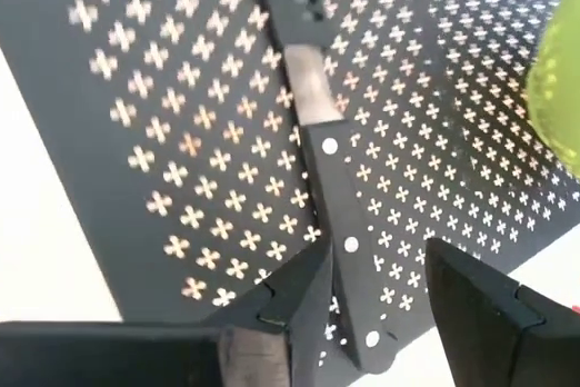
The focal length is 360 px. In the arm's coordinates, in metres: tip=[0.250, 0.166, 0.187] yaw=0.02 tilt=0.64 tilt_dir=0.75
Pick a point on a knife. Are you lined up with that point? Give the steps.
Knife: at (340, 248)
Spot straight below the gripper: (319, 243)
Gap right in the image ≈ 0.005 m
Gap up in the image ≈ -0.002 m
Image right, in the arm's axes = (cos(yaw), sin(yaw)) = (cos(0.02), sin(0.02)) = (1.000, 0.020)
Image up, in the arm's axes = (-sin(yaw), cos(yaw)) = (-0.020, 1.000)
Move = gap right × image right + gap up × image up = 0.005 × (1.000, 0.020) + (-0.002) × (-0.020, 1.000) = (0.005, -0.002) m
Goal = tip + move = (0.250, 0.166) + (0.005, -0.002) = (0.255, 0.164) m
Distance to move = √(0.005² + (-0.002)²) = 0.005 m
Lined up (within 0.02 m)? 0.005 < 0.02, so yes
